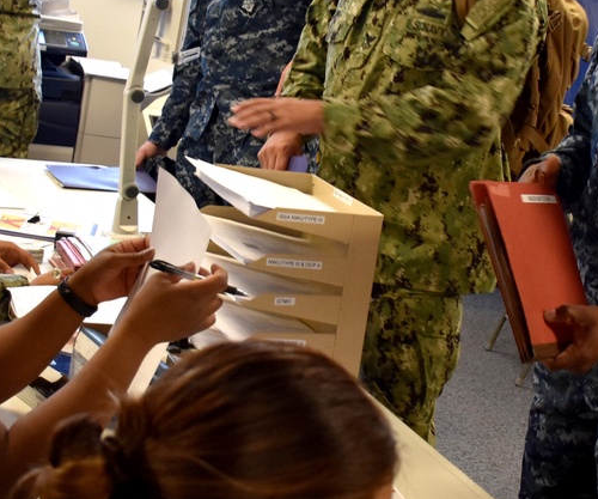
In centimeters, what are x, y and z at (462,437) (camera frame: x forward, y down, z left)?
(387, 65, -56)

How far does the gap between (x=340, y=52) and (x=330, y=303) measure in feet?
2.30

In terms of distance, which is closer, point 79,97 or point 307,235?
point 307,235

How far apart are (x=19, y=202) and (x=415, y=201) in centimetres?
118

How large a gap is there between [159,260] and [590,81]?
84cm

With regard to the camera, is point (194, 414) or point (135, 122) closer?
point (194, 414)

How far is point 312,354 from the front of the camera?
0.84 meters

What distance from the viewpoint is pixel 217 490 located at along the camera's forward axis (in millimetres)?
752

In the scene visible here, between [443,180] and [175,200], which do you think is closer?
[175,200]

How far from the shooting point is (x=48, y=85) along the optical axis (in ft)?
17.5

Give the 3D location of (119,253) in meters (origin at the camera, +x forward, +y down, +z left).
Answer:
(1.70, 0.01, 0.28)

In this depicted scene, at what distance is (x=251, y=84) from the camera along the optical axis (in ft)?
10.8

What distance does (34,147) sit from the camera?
5.41 metres

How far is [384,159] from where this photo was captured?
6.65 ft

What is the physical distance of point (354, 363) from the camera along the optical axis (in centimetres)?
172

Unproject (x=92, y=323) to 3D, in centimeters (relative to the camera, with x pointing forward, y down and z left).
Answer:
(189, 13, 36)

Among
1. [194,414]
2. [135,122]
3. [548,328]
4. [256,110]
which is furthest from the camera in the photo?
[135,122]

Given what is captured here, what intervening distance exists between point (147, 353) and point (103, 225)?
133cm

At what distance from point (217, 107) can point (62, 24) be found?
7.77 feet

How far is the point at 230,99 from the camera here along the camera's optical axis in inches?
131

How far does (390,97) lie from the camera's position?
194cm

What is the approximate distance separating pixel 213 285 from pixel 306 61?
1043 millimetres

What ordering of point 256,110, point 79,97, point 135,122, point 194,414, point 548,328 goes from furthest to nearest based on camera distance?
point 79,97
point 135,122
point 256,110
point 548,328
point 194,414
